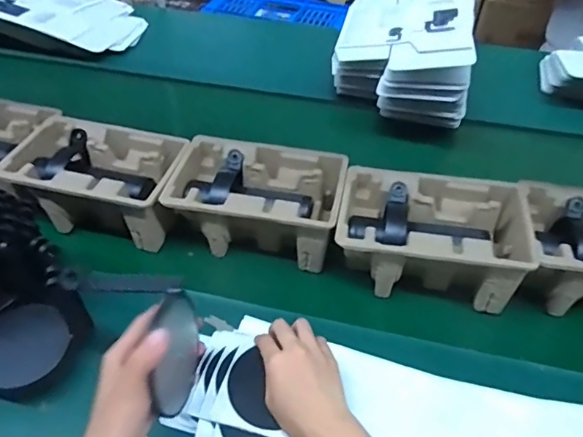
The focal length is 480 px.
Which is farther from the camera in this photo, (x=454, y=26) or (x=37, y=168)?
(x=454, y=26)

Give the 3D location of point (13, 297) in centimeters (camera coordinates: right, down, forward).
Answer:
(-32.8, 9.3, 57.0)

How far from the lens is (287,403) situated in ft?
1.441

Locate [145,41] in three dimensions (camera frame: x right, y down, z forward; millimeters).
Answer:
(-353, -429, 1167)

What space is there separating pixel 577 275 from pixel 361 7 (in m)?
0.820

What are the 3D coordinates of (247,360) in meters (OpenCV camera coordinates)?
(-0.048, 0.155, 0.525)

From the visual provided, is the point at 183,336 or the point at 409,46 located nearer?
the point at 183,336

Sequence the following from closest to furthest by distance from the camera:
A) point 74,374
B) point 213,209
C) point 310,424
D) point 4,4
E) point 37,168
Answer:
point 310,424 < point 74,374 < point 213,209 < point 37,168 < point 4,4

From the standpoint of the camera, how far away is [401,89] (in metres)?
0.872

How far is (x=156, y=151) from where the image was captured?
700 mm

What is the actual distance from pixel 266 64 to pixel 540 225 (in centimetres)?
71.6

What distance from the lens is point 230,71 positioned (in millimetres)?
1110

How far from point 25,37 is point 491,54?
3.561 feet

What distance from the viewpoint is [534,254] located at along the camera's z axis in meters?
0.544

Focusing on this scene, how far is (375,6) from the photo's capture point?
44.48 inches

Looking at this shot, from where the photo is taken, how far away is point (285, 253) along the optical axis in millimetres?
683

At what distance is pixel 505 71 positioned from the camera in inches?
43.55

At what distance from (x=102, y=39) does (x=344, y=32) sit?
0.558 metres

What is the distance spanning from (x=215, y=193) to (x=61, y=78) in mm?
790

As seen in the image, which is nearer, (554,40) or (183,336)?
(183,336)

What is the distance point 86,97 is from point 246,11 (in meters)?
0.639

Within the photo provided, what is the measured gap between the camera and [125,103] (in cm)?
126.4

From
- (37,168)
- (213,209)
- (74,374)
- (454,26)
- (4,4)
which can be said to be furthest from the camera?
(4,4)
